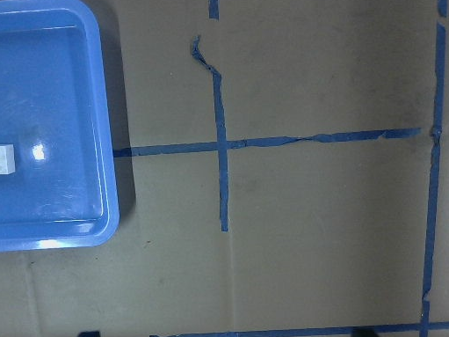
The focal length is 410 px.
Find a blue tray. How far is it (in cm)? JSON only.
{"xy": [7, 71], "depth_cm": 45.0}
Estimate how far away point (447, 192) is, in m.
0.46
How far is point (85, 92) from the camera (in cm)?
45.2
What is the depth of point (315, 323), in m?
0.50
